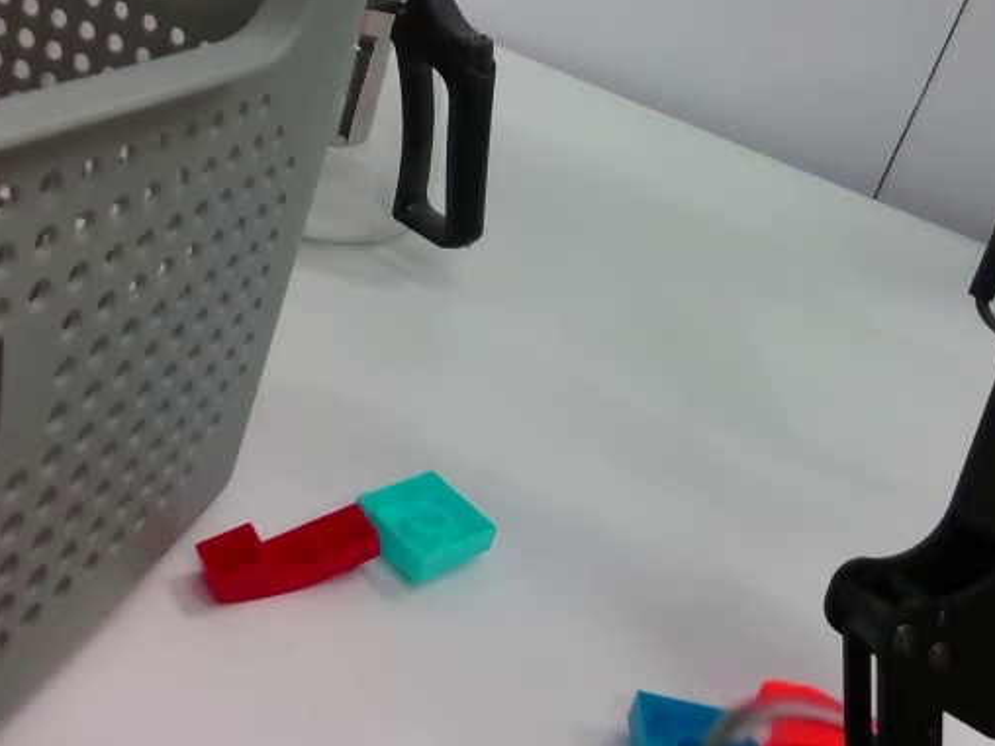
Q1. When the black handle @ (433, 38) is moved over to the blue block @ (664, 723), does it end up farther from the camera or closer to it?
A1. closer

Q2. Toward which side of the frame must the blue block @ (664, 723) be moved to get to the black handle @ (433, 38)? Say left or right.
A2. left

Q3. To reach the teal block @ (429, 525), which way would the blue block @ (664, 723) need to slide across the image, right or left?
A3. left

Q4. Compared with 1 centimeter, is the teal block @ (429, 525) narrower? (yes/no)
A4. No

